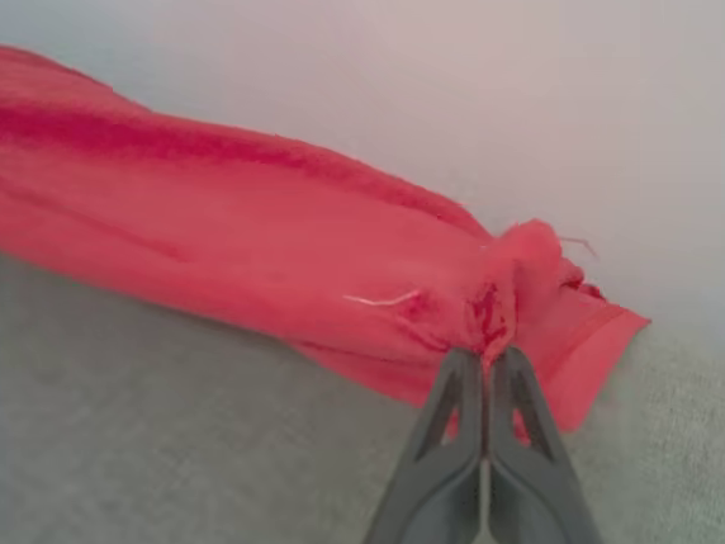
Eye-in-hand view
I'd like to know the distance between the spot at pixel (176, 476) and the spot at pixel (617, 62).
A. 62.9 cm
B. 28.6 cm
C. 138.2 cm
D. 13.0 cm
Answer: B. 28.6 cm
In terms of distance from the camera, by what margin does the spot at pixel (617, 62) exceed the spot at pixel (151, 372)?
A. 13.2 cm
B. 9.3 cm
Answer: B. 9.3 cm
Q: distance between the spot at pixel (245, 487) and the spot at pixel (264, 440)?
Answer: 1.6 cm
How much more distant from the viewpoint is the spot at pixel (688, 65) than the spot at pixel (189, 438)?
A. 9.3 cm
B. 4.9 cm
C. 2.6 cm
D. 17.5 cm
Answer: A. 9.3 cm
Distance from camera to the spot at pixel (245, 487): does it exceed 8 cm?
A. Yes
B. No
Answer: A. Yes
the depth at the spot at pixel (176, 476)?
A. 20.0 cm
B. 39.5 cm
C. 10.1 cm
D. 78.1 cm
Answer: A. 20.0 cm
